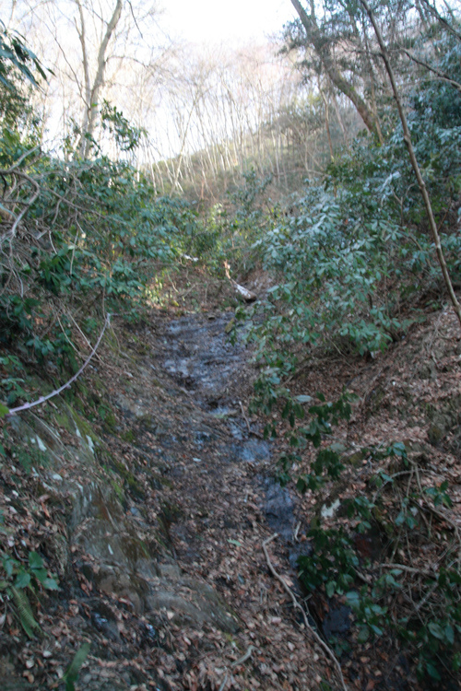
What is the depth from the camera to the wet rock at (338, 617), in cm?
293.8
